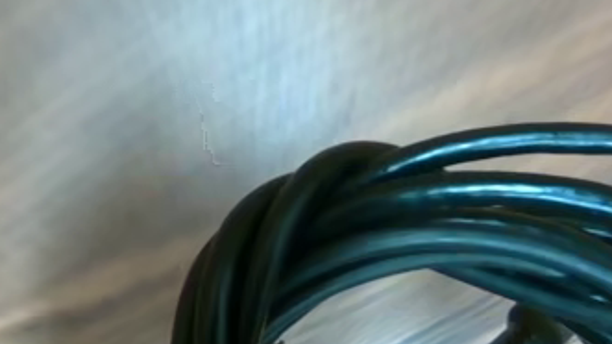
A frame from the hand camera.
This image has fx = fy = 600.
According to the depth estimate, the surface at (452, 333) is 21.6cm from the camera.
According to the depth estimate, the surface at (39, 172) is 19.2cm from the camera.
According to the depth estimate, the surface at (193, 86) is 19.9cm from the camera.
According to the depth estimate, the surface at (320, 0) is 20.6cm from the camera.
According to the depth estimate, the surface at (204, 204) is 20.1cm from the camera.
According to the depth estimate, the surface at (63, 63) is 19.2cm from the camera.
